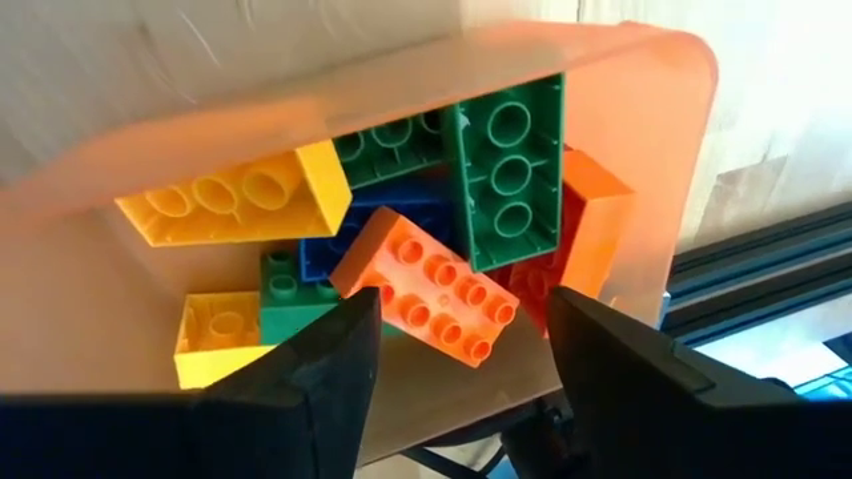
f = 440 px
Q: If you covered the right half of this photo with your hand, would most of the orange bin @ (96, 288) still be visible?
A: yes
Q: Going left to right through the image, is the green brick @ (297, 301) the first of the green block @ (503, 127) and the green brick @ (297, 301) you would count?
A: yes
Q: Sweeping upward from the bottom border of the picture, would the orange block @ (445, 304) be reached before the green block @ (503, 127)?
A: yes
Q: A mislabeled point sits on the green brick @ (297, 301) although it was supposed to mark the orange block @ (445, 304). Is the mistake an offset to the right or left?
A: left
